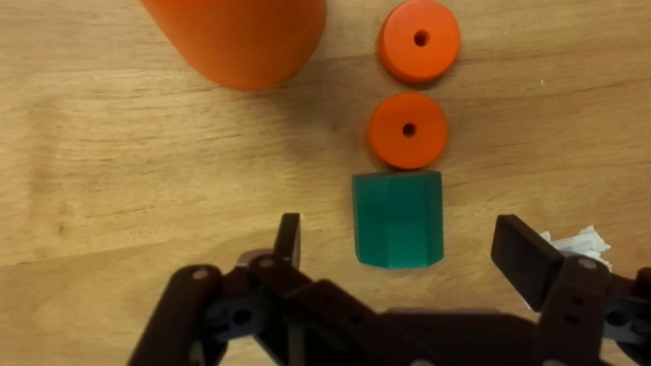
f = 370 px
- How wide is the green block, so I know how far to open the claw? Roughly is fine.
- 37 millimeters.
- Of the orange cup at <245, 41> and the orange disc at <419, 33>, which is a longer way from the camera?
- The orange disc.
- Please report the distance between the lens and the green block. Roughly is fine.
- 148 millimeters.
